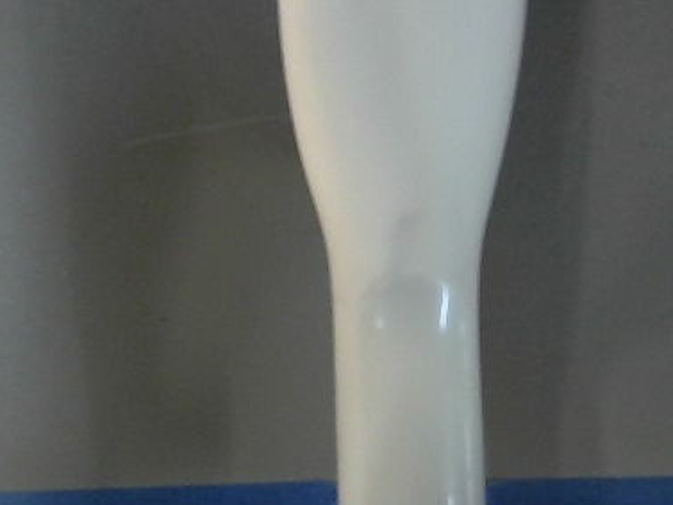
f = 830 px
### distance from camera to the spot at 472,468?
0.133 m

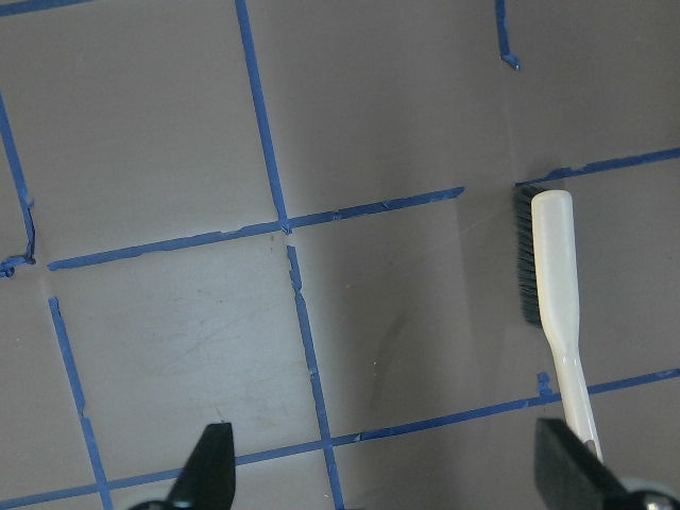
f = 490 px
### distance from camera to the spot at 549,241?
0.458 m

